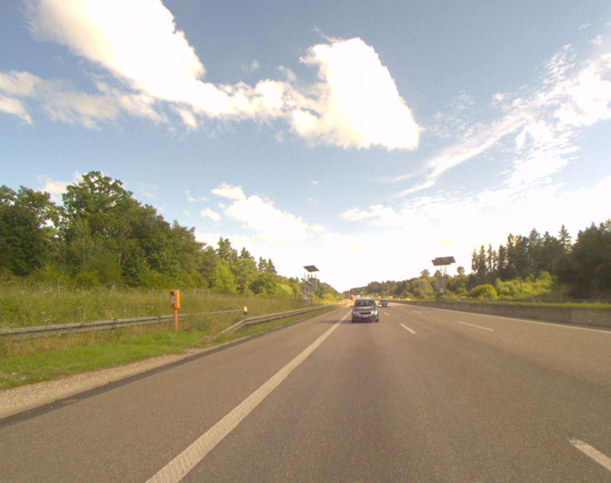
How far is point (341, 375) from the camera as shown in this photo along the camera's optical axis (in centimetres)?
763

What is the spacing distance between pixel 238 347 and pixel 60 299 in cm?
949

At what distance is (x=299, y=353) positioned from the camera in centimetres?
1131

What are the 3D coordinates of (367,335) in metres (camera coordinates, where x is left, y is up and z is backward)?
(-2.86, -4.22, -15.72)

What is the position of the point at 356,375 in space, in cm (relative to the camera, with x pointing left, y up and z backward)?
(-113, -291, -747)

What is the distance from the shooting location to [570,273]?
5053 cm

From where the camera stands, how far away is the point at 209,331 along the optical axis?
17211mm

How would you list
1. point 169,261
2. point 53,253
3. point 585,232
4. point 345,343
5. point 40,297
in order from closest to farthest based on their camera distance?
point 345,343 → point 40,297 → point 585,232 → point 53,253 → point 169,261

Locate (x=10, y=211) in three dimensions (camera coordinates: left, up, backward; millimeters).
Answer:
(31477, 2599, -45948)

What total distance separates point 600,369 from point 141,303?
2119cm

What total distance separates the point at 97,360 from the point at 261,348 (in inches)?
192

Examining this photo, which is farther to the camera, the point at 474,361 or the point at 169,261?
the point at 169,261

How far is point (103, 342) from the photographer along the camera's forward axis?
11903 mm

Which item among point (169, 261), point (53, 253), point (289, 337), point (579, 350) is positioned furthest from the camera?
point (169, 261)

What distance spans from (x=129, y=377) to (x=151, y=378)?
18.2 inches

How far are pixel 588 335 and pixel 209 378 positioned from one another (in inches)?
533

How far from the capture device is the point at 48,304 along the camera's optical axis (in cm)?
1698

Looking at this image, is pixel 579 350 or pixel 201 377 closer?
pixel 201 377

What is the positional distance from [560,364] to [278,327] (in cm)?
1629

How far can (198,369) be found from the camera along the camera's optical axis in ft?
30.2

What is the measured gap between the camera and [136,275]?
66607mm

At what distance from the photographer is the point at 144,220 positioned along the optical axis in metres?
72.7

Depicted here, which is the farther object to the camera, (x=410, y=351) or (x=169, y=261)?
(x=169, y=261)
